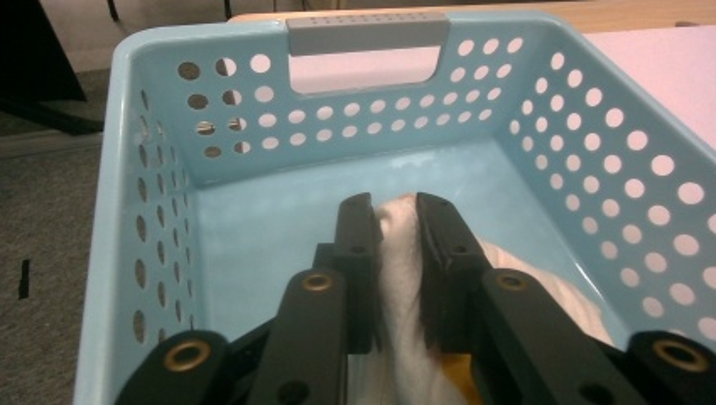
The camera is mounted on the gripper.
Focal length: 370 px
- lens-to-white cloth @ (397, 279) distance: 89 mm
- distance from camera to the basket @ (127, 127): 117 mm
- 3D dist the grey handle @ (367, 31) to the basket @ (127, 127): 109 mm
- larger camera distance the spot at (593, 245) or the spot at (304, 304): The spot at (593, 245)
